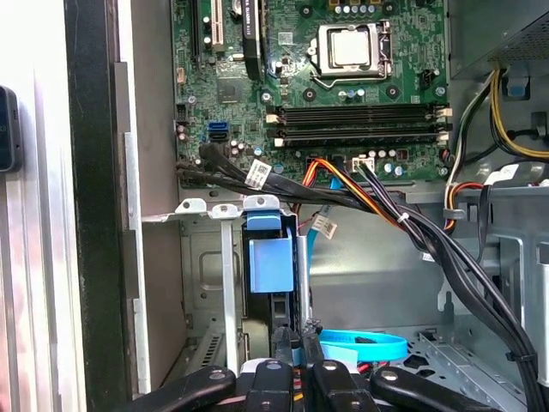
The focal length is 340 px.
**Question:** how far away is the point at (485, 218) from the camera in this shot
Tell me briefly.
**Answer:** 243mm.

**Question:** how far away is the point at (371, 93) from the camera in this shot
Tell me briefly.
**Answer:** 305mm.

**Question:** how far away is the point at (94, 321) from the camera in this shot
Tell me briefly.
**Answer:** 149mm.

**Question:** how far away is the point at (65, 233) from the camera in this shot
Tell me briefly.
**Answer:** 320mm.

